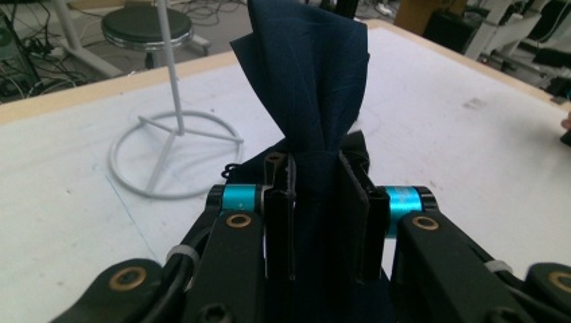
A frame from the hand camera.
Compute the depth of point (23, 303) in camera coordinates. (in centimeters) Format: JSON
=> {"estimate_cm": 20.0}
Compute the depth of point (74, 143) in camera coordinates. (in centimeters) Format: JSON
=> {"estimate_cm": 30.9}
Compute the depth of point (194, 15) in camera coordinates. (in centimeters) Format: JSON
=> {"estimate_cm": 225.3}
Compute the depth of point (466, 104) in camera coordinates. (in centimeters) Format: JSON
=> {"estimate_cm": 48.3}
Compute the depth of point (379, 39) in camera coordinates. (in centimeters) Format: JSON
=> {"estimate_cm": 63.6}
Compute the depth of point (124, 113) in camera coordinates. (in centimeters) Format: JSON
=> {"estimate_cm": 35.3}
